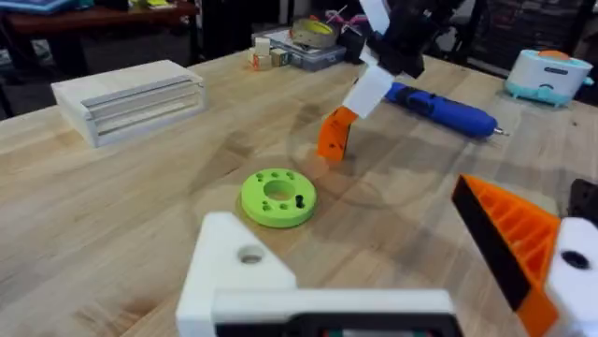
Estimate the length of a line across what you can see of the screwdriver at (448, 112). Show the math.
Actual size ≈ 4.3 cm
Opposite edges: (444, 125), (452, 101)
Size in pixels = sqrt((452 - 444)^2 + (125 - 101)^2) = 25 px
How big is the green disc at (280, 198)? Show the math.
Actual size ≈ 8.6 cm
Opposite edges: (241, 198), (316, 198)
Size in pixels = 316 - 241 = 75 px
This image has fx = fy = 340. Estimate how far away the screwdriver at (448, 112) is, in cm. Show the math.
Distance from the camera = focal length * actual size / size in pixels = 340 * 4.3 / 25 = 58.5 cm
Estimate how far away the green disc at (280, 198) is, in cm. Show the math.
Distance from the camera = focal length * actual size / size in pixels = 340 * 8.6 / 75 = 39.0 cm
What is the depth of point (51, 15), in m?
1.198
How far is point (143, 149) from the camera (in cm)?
46.8
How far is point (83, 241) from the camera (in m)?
0.338
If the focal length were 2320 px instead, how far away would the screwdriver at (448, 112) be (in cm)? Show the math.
Distance from the camera = focal length * actual size / size in pixels = 2320 * 4.3 / 25 = 399.0 cm
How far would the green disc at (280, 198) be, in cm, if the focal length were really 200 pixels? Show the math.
Distance from the camera = focal length * actual size / size in pixels = 200 * 8.6 / 75 = 22.9 cm
